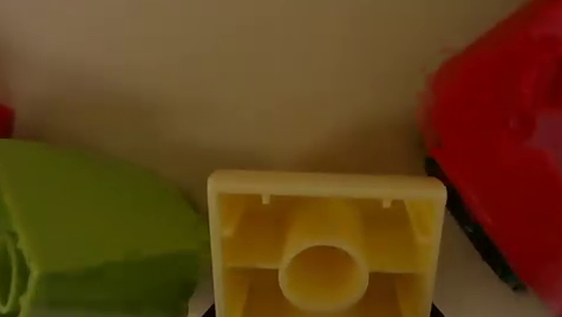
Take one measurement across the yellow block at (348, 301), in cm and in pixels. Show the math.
Physical size ≈ 3.2 cm
Opposite edges: (215, 301), (431, 301)
Apparent size = 431 - 215 = 216 px
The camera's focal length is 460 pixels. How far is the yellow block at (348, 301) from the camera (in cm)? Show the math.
Depth = focal length × physical size / apparent size = 460 × 3.2 / 216 = 6.8 cm
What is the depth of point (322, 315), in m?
0.07
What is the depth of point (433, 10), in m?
0.08
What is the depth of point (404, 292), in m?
0.07
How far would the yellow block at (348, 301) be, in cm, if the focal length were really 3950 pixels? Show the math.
Depth = focal length × physical size / apparent size = 3950 × 3.2 / 216 = 58.5 cm
